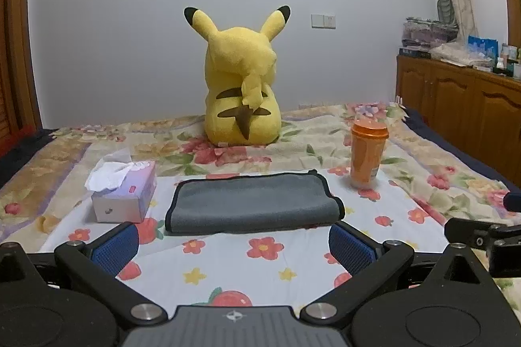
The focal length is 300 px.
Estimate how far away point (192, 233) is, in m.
0.468
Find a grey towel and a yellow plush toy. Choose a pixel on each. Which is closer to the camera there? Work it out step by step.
Grey towel: at (253, 203), depth ≈ 52.9 cm
Yellow plush toy: at (241, 83), depth ≈ 84.0 cm
Comparison: 52.9 < 84.0
Closer to the camera: grey towel
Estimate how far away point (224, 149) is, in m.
0.843
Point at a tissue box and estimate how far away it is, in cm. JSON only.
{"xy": [124, 194], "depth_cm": 47.8}
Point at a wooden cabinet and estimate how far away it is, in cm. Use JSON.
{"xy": [479, 115], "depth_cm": 114.0}
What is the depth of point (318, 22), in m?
1.743
